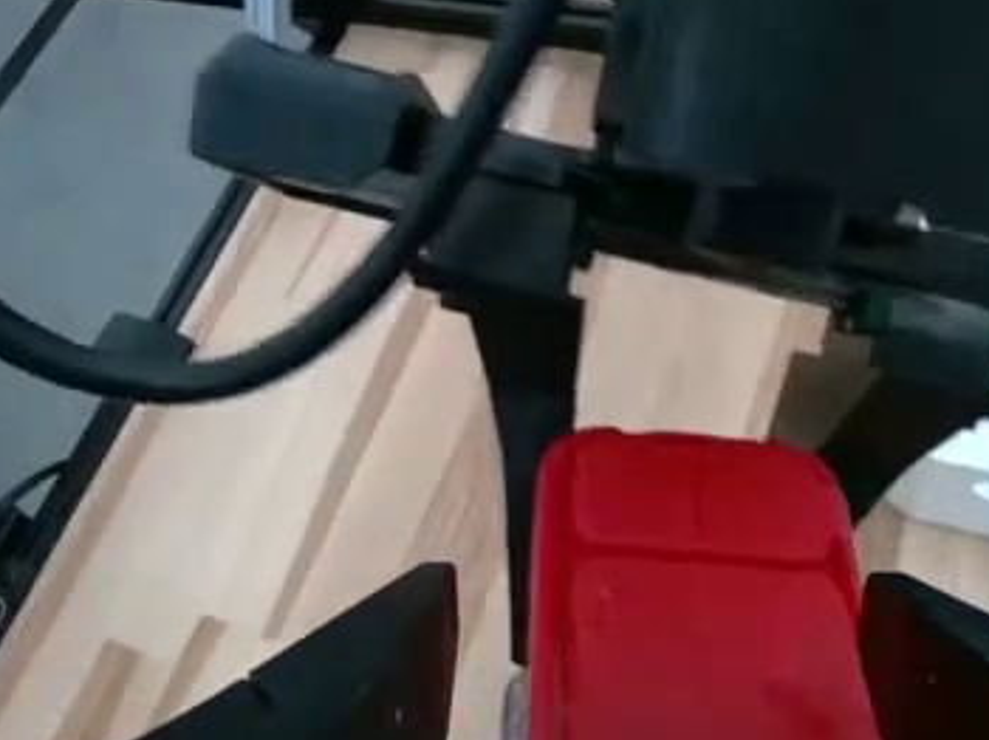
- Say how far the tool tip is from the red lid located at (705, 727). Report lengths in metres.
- Roughly 0.017 m
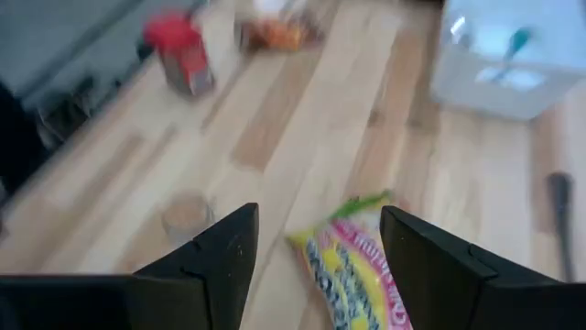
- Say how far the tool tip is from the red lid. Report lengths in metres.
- Roughly 0.316 m
